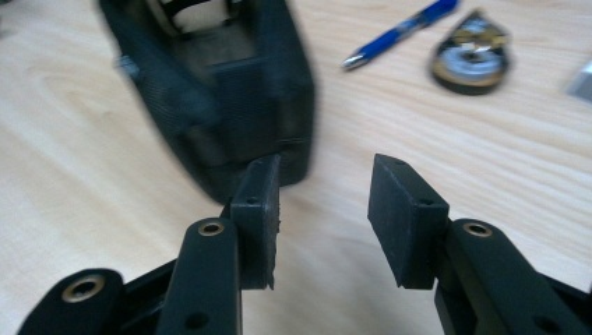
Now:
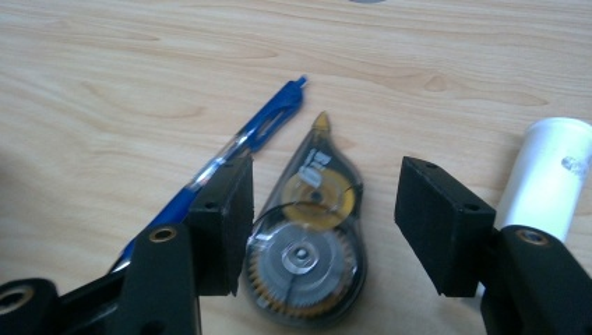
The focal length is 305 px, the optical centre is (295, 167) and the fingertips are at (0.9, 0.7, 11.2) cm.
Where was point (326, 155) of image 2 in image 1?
[481, 21]
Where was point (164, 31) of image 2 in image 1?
out of view
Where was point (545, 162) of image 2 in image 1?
out of view
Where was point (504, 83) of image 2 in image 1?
out of view
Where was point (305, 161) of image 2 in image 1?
[464, 23]
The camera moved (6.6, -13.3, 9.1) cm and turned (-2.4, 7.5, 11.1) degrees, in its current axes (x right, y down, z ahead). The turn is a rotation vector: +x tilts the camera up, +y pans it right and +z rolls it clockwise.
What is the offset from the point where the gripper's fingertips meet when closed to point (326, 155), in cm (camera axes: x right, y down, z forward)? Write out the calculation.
Match in image 1: (481, 21)
Lens distortion: small
With the camera's turn undone = (481, 21) rotated by (2.4, -7.5, -11.1) degrees = (403, -14)
Parallax in y = -14 - 155 = -169 px
Pixels from centre = -14 - 167 = -181 px
Depth = (focal length * move down - pixels from centre * move ahead) / parallax = (305 * (-13.3) - (-181) * 9.1) / (-169) = (-4056.5 - (-1647.1)) / (-169) = -2409.4 / (-169) = 14.3 cm
Right of the camera = (x - centre x) * depth / focal length = (326 - 295) * 14.3 / 305 = 1.5 cm
Down from the camera = (y - centre y) * depth / focal length = (155 - 167) * 14.3 / 305 = -0.6 cm
Offset = (right, down, depth) - fingertips = (1.5, -0.6, 14.3) - (0.9, 0.7, 11.2) = (0.6, -1.3, 3.1) cm
If I closed now, would that point be between the fingertips? no
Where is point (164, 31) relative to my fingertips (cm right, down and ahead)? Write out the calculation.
Match in image 1: out of view, so can't triangulate
Estimated depth ≈ 24.0 cm
Right of the camera ≈ -10.5 cm
Down from the camera ≈ -10.8 cm
Offset = (right, down, depth) - fingertips = (-10.5, -10.8, 24.0) - (0.9, 0.7, 11.2) = (-11.4, -11.5, 12.8) cm
If I closed now, would that point be between the fingertips? no
